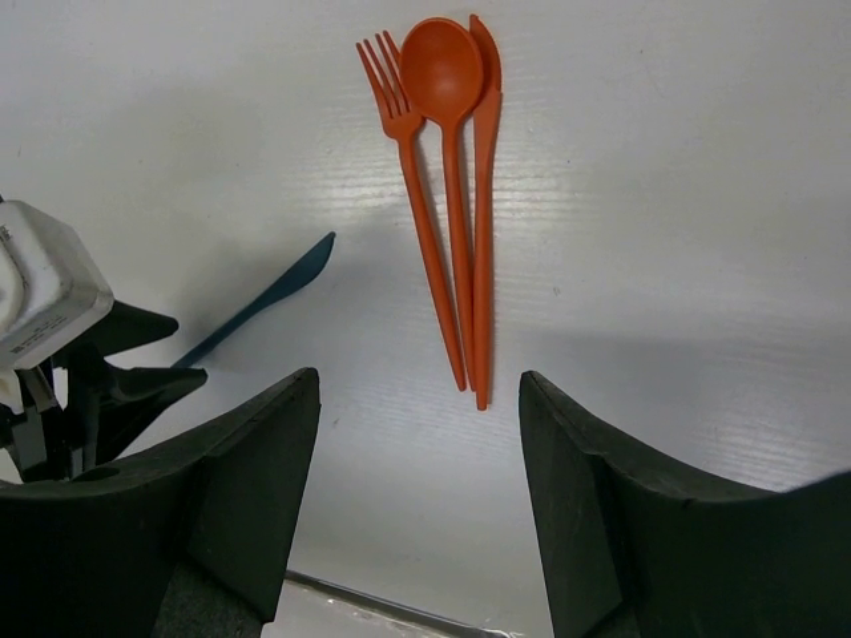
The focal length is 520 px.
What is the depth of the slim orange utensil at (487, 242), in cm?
24.7
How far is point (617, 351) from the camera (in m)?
0.240
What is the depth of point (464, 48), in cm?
23.1
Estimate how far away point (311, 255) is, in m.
0.293
